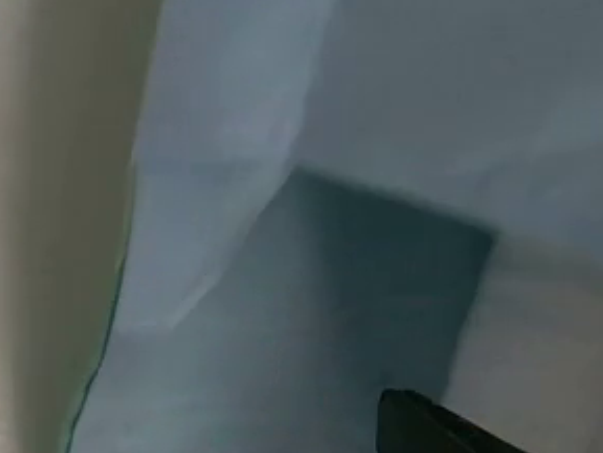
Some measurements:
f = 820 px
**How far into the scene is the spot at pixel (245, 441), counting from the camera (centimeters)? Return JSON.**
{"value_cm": 22.2}

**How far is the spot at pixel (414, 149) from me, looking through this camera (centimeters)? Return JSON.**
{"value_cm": 21.5}

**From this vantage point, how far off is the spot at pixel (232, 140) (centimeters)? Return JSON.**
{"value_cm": 19.7}

